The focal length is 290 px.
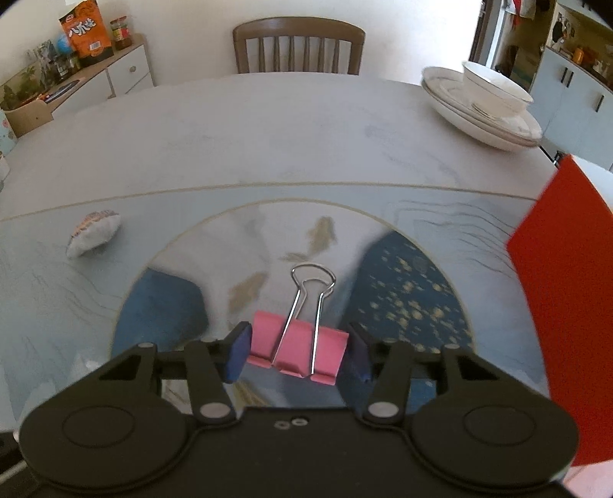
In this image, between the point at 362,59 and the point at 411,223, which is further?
the point at 362,59

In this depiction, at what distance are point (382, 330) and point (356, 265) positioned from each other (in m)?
0.05

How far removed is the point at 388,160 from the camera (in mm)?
270

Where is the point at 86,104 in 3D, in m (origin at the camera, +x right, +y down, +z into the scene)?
(-0.586, -0.431, 0.521)

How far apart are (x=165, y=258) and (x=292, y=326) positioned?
12.4cm

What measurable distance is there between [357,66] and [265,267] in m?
0.94

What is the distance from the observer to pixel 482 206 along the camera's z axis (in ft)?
0.79

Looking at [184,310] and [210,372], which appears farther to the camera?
[184,310]

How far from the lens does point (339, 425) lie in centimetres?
5.3

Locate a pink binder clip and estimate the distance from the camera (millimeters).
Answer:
(298, 351), 133 millimeters

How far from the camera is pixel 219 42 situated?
2.627 ft

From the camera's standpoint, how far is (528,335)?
0.540ft

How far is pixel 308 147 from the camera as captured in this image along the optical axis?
0.28m

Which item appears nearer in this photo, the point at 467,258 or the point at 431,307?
the point at 431,307

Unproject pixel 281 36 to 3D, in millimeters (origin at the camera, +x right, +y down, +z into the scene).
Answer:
(-69, -788, 767)

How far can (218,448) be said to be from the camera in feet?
0.15

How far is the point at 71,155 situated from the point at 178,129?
0.19m

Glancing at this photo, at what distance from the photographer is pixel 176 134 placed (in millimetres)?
299
